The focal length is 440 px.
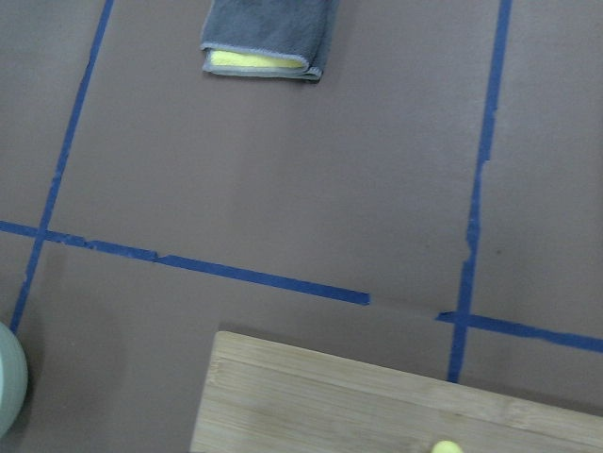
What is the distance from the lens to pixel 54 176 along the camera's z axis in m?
0.44

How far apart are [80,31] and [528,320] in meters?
0.52

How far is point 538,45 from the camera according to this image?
374 mm

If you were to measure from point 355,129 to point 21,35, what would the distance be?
0.40 meters

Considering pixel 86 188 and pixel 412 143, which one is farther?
pixel 86 188

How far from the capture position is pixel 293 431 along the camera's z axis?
335 millimetres

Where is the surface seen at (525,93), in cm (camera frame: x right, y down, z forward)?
(18.8, -11.1, 36.8)

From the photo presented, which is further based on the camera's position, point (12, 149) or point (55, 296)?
point (12, 149)

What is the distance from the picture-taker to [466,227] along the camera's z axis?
0.35 meters

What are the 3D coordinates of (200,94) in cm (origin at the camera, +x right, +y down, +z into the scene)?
(-10.0, -12.8, 42.7)

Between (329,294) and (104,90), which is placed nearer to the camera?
(329,294)

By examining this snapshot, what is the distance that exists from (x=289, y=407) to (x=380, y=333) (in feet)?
0.30

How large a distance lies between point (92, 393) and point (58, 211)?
177 millimetres

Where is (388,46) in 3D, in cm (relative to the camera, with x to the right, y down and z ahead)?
(7.9, -16.4, 40.0)

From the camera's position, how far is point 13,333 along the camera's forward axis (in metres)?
0.41

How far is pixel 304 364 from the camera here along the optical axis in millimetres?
344

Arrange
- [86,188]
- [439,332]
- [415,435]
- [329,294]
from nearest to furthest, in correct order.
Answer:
1. [415,435]
2. [439,332]
3. [329,294]
4. [86,188]

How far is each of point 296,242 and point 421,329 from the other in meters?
0.13

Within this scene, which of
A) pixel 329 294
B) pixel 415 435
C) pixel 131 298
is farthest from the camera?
pixel 131 298

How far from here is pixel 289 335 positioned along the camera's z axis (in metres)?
0.36

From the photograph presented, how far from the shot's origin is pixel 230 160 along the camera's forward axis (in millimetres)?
407

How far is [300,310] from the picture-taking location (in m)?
0.37

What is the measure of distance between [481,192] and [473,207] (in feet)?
0.05
